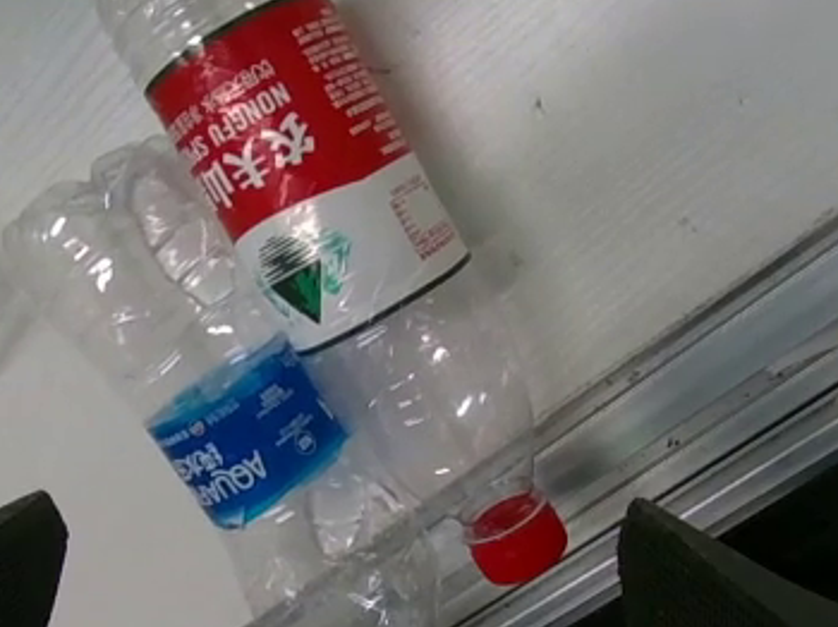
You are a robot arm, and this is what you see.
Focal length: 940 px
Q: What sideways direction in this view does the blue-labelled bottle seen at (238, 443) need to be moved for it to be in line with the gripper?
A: right
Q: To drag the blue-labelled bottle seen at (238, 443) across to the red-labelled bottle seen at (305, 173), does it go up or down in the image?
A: up
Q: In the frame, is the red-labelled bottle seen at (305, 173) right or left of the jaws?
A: left
